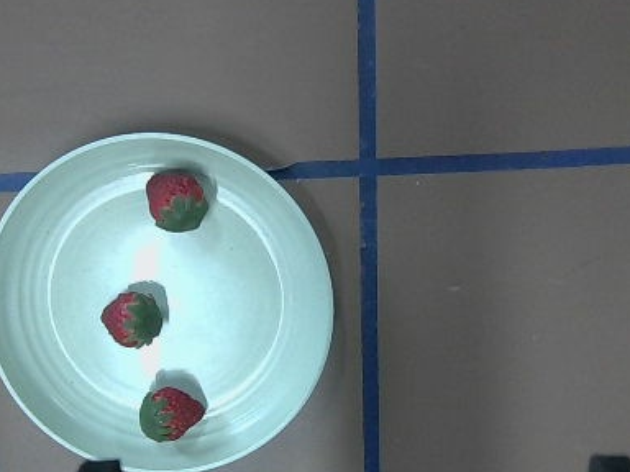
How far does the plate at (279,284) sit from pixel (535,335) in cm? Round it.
about 16 cm
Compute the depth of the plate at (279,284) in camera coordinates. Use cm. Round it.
about 44 cm
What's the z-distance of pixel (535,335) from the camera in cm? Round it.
about 46 cm
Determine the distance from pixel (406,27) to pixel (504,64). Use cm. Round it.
about 6 cm
